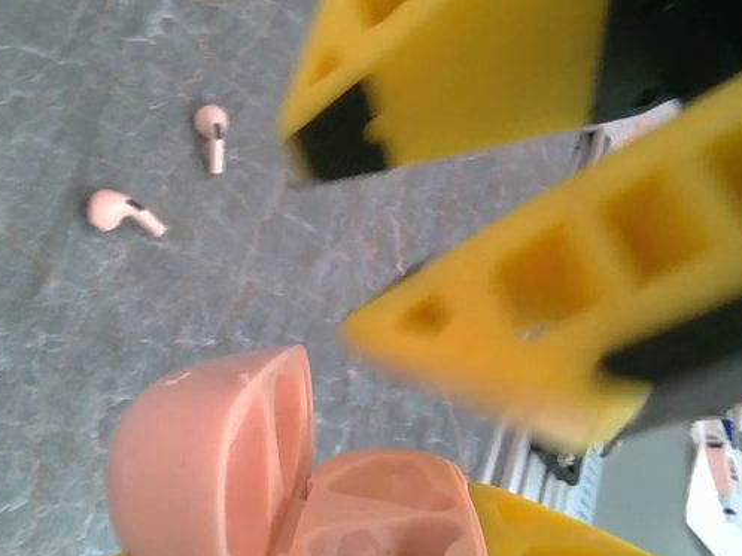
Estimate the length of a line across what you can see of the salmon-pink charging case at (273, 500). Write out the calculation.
Actual span ~ 3.9 cm
Edge pixels: (109, 500), (470, 500)
Span in the image = 470 - 109 = 361 px
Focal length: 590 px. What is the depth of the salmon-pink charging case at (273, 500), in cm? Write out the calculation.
Distance = focal length * actual span / span in the image = 590 * 3.9 / 361 = 6.4 cm
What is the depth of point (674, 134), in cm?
5.8
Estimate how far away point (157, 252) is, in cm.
25.7
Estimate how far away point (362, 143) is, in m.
0.097
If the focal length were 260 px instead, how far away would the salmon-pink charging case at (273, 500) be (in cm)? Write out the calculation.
Distance = focal length * actual span / span in the image = 260 * 3.9 / 361 = 2.8 cm
